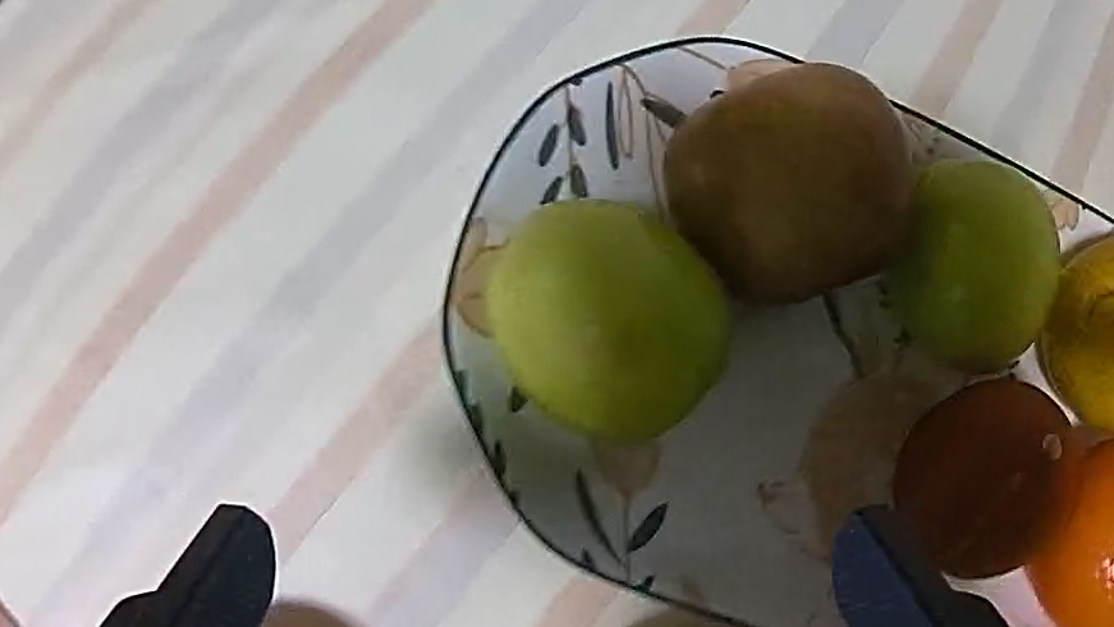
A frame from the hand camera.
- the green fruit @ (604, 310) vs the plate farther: plate
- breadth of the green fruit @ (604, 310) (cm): 5.7
